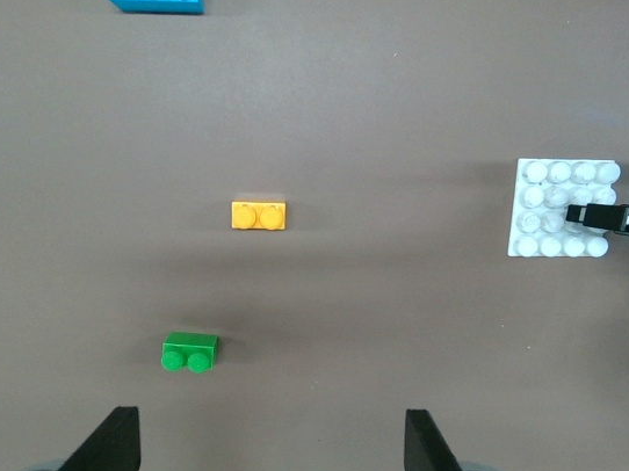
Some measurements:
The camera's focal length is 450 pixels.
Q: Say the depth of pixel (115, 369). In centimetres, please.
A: 59.0 cm
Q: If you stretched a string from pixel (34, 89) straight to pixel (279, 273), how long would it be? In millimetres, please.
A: 363 mm
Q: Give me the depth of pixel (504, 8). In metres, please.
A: 0.542 m
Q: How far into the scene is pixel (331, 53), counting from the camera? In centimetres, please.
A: 53.8 cm
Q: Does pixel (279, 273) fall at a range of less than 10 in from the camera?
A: Nope
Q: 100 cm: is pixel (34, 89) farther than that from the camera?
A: Nope
